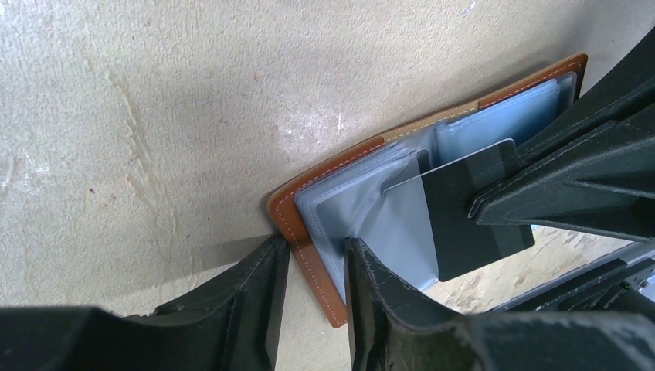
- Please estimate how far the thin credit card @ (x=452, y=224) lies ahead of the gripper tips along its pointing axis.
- 1.1 centimetres
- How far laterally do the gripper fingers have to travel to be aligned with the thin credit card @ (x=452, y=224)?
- right 6.5 centimetres
